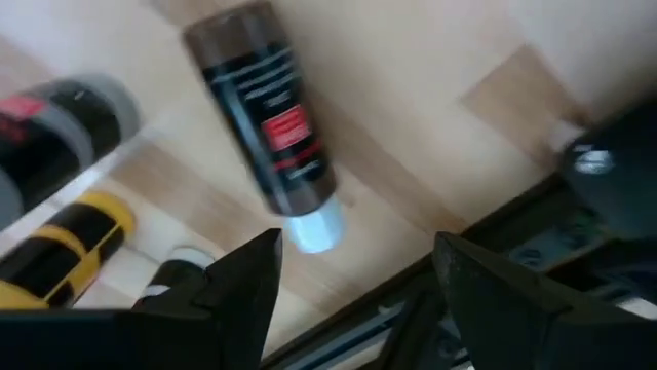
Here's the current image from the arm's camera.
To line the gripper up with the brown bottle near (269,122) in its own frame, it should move 3.2 centimetres to the left and 3.6 centimetres up.
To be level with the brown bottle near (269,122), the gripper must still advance 2.0 centimetres.
